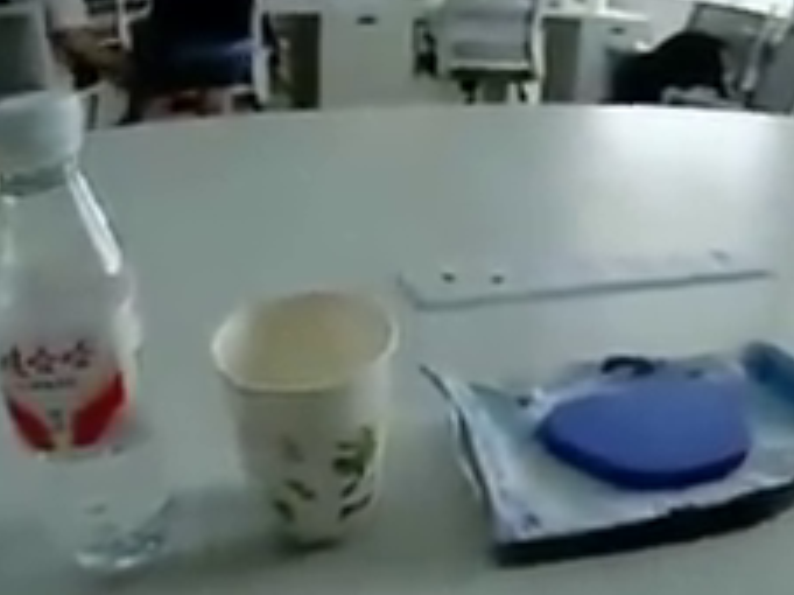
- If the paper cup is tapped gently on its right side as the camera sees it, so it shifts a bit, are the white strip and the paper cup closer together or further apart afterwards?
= further apart
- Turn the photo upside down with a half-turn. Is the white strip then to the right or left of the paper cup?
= left
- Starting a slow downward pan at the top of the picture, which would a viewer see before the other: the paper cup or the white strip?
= the white strip
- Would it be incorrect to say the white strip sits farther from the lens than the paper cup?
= no
